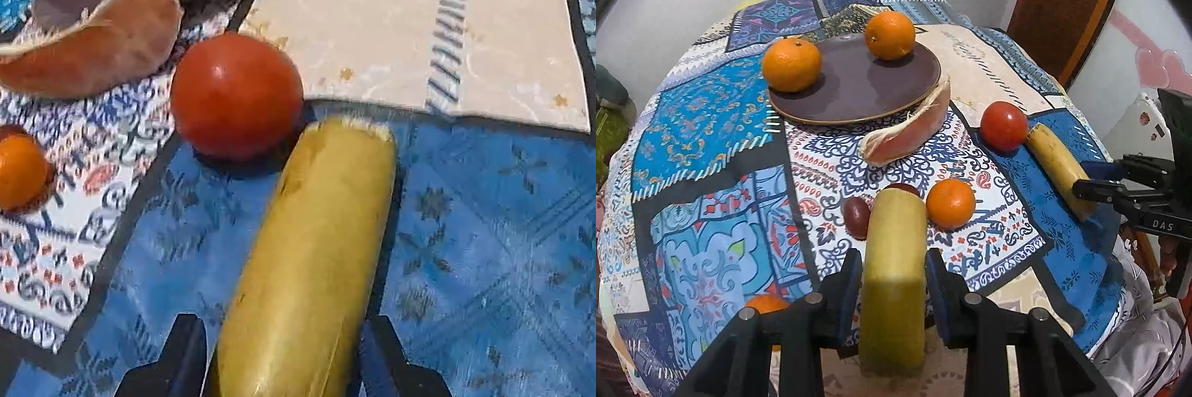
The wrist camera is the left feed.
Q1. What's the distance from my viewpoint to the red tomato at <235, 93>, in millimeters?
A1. 154 millimeters.

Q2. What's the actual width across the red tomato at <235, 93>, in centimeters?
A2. 4.8 centimeters.

